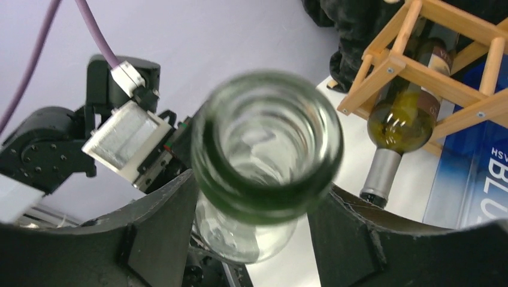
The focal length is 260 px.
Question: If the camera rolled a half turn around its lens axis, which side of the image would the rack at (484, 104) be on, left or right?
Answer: left

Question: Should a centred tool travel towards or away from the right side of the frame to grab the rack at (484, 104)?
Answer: towards

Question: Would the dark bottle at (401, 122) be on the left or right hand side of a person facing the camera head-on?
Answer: left

